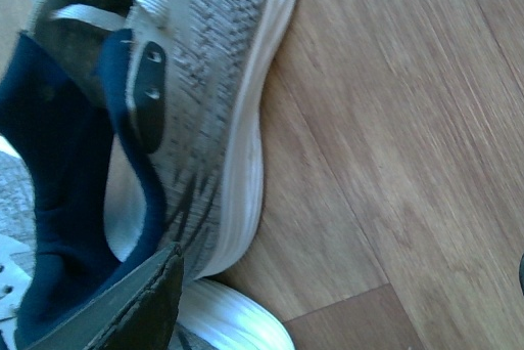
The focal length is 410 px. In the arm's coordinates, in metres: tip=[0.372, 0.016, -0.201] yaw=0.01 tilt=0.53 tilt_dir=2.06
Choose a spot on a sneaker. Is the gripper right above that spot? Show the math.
Sneaker: pixel (127, 97)
Going straight down, the gripper lands at: (392, 194)
Offset right in the picture ≈ -0.075 m
Offset up in the picture ≈ 0.042 m
Picture right, in the arm's axes = (cos(yaw), sin(yaw)) = (cos(0.01), sin(0.01)) = (1.000, 0.010)
Picture up, in the arm's axes = (-sin(yaw), cos(yaw)) = (-0.010, 1.000)
Move = offset right × picture right + offset up × picture up = -0.075 × (1.000, 0.010) + 0.042 × (-0.010, 1.000) = (-0.075, 0.041) m
Target = tip + move = (0.372, 0.016) + (-0.075, 0.041) = (0.297, 0.057) m
Length of the move = √((-0.075)² + 0.041²) = 0.085 m
Lined up (within 0.02 m)? 0.085 ≥ 0.02, so no
